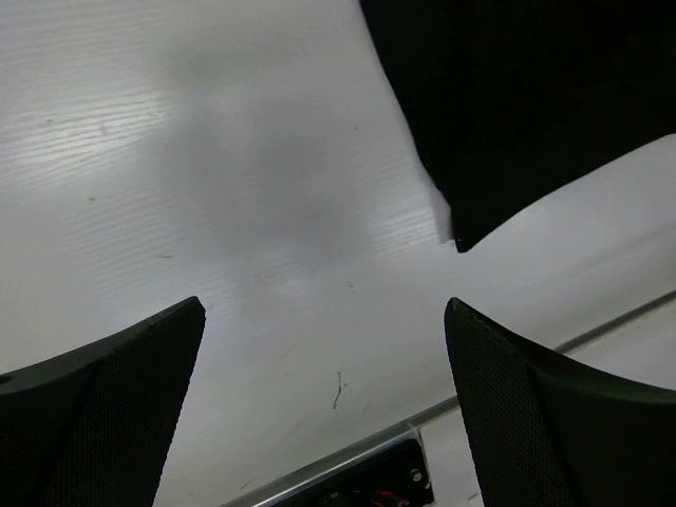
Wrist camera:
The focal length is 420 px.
As the crow flies, the surface at [355, 341] to the surface at [284, 100] is 20.6 centimeters.
Checking the surface at [43, 315] against the surface at [355, 341], the farther from the camera turns out to be the surface at [355, 341].
From the lens, the surface at [174, 471] is about 35.1 centimeters away.
